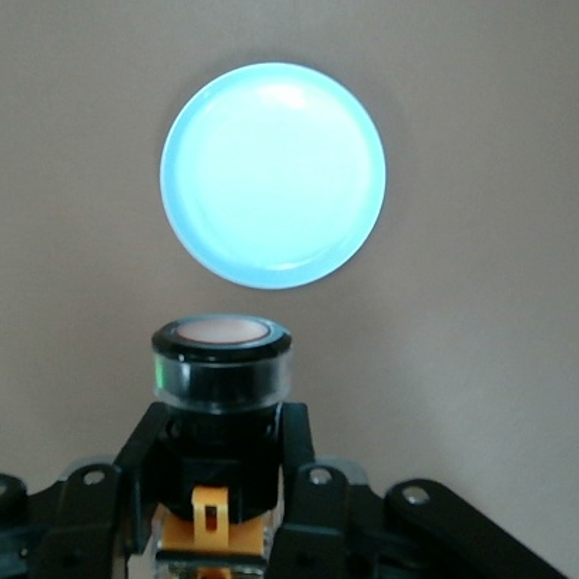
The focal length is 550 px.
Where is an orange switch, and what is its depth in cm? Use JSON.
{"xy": [211, 538], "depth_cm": 13.2}
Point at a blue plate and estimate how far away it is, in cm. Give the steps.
Position in the image: (272, 174)
Edge pixels: (273, 62), (273, 289)
Apparent size = 289 - 62 = 227 px
Physical size ≈ 18.8 cm
Depth = focal length · physical size / apparent size = 550 · 18.8 / 227 = 45.6 cm
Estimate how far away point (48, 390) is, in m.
0.519
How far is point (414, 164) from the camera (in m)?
0.468
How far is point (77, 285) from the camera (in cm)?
49.8
